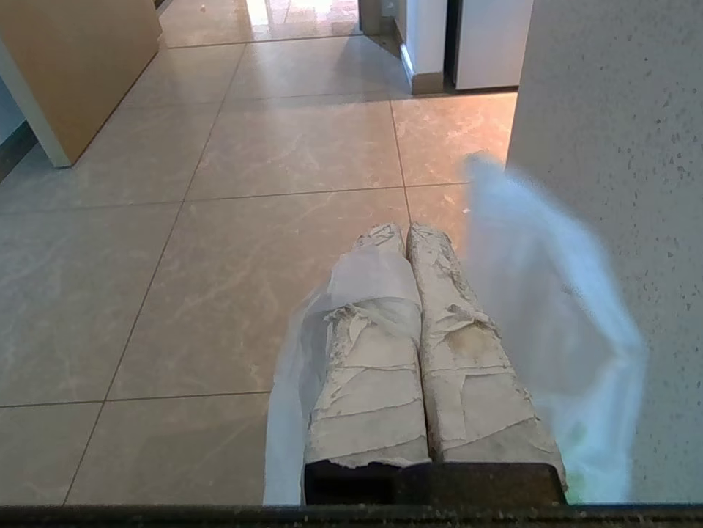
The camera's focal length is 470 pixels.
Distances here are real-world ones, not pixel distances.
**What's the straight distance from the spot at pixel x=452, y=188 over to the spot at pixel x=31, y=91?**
Roughly 119 cm.

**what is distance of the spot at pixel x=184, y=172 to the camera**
I'd say 144 cm.

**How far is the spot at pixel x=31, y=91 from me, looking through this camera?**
It's about 132 cm away.

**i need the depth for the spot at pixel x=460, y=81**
It's 166 cm away.

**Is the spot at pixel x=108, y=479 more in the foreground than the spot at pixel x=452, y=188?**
Yes

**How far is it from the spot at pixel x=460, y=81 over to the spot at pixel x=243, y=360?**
They're about 125 cm apart.

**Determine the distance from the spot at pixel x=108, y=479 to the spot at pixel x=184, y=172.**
Best guess: 92 cm.

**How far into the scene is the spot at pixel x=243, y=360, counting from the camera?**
93 cm, roughly.

